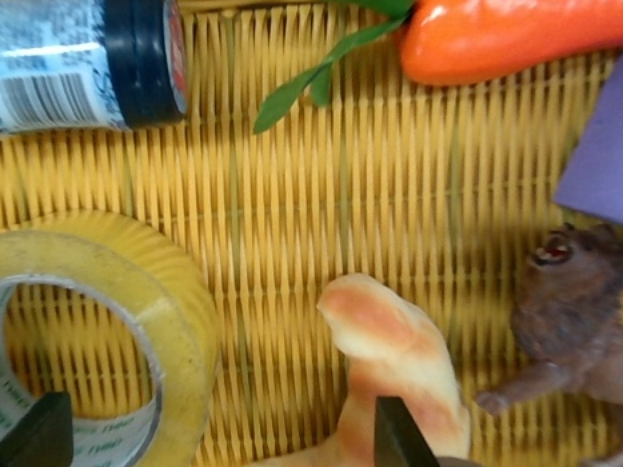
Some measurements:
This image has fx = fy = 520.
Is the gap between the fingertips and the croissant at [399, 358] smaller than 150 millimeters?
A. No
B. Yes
B. Yes
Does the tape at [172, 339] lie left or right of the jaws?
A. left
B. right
A. left
